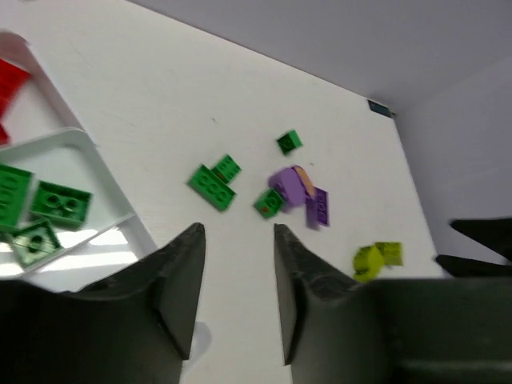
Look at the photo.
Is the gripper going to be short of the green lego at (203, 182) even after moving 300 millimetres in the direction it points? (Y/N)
N
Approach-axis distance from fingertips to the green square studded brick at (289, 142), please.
318 millimetres
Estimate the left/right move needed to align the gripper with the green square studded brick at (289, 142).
68 millimetres right
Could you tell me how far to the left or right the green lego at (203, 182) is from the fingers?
57 millimetres left
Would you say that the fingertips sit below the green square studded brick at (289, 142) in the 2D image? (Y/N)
Y
